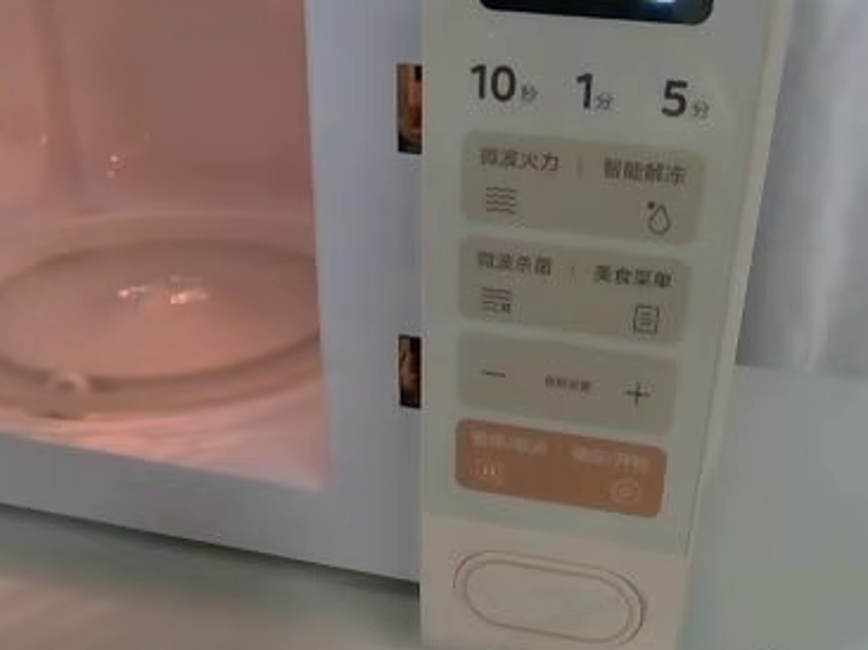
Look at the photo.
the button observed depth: 281 millimetres
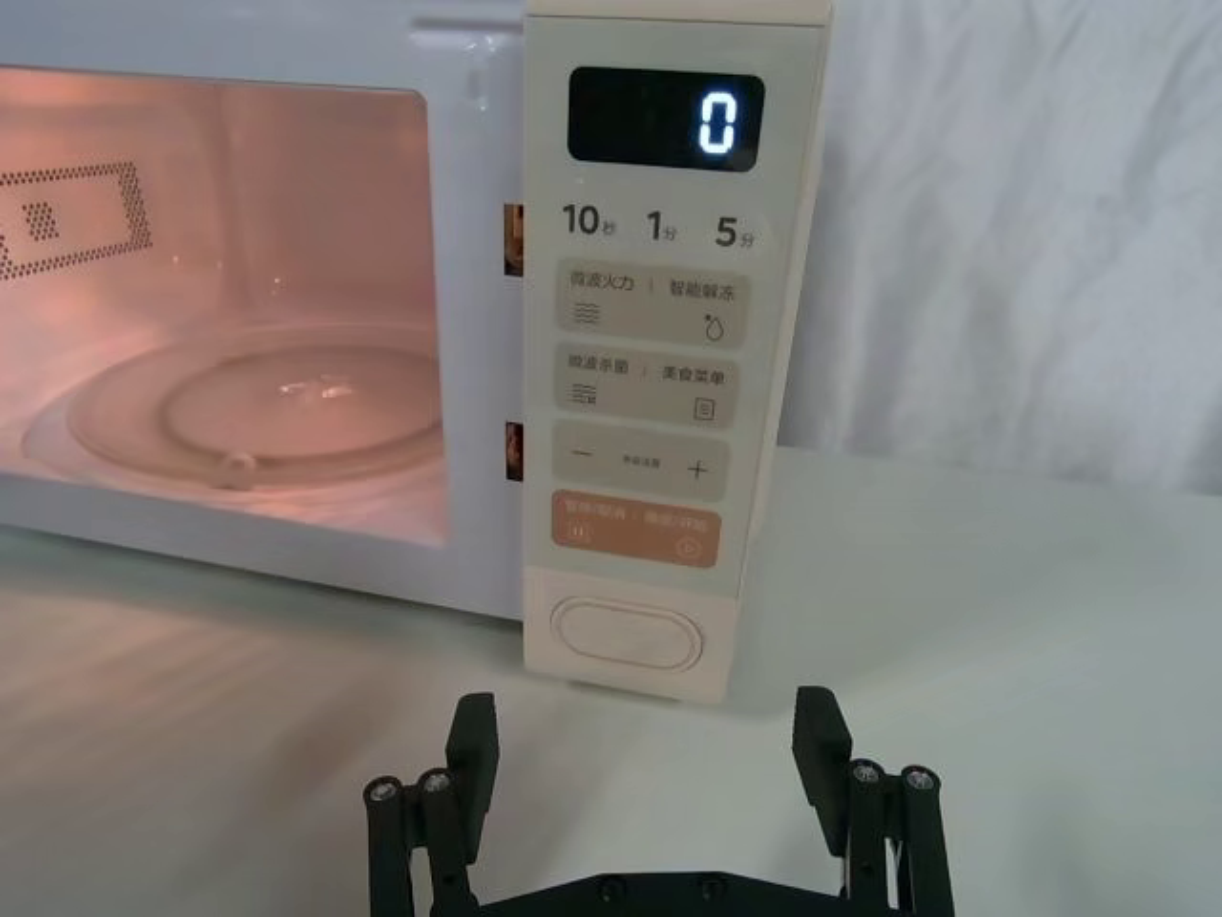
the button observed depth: 281 millimetres
